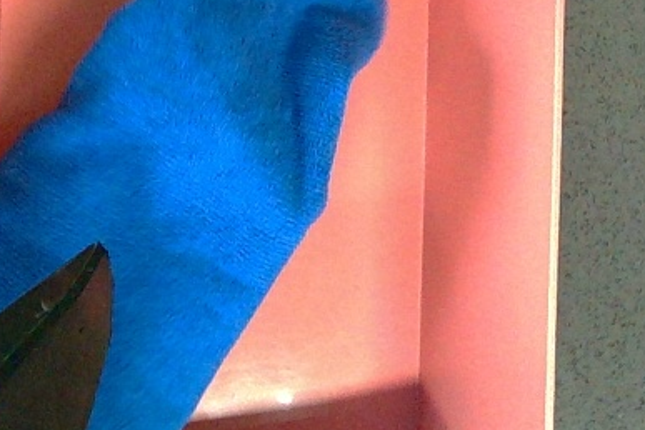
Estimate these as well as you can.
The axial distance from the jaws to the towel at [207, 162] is 13.6cm.
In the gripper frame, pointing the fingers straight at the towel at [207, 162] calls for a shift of 5.2cm left and 7.3cm down.
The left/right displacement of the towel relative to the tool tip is 5.2cm left.
